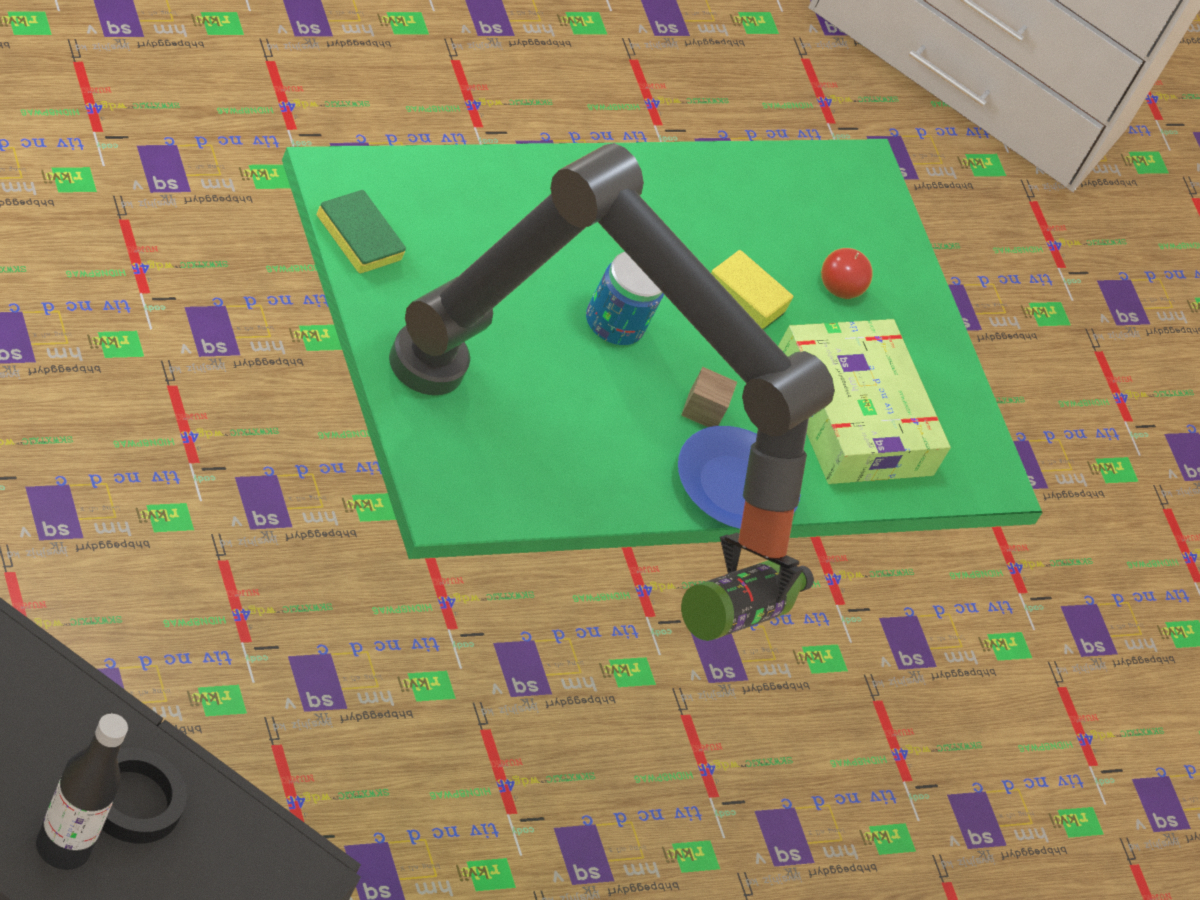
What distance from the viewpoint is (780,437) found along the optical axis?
16.840 feet

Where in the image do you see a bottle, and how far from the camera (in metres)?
[739,600], 5.163 metres

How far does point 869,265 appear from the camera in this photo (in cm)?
576.9

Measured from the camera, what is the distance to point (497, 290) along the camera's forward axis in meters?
5.30

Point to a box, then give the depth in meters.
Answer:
[870, 404], 5.607 meters

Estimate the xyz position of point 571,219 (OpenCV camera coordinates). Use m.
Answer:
(-0.033, -0.269, 5.116)

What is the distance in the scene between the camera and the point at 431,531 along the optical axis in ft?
17.48

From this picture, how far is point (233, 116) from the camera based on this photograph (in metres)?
6.84

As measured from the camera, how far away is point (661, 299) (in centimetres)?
557.2

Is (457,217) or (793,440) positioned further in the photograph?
(457,217)

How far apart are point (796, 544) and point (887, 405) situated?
42.36 inches

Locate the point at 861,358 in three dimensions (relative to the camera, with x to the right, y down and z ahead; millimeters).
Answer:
(337, -118, 5652)

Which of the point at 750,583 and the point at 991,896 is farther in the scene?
the point at 991,896

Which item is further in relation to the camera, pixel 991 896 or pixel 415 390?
pixel 991 896

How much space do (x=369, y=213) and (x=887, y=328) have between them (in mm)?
691

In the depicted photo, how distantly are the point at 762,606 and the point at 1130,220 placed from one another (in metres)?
2.34

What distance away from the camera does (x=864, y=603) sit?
6641 millimetres

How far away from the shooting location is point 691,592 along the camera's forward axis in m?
5.17

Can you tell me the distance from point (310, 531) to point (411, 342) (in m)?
0.98
